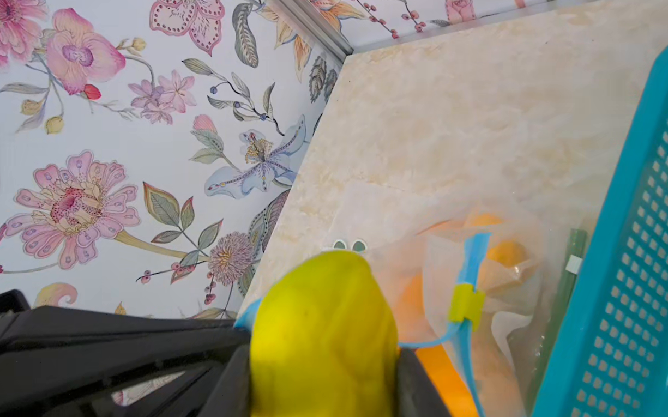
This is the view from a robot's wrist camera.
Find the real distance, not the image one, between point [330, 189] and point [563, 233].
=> About 0.34 m
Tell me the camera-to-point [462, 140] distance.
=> About 0.46 m
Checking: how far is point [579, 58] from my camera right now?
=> About 0.39 m
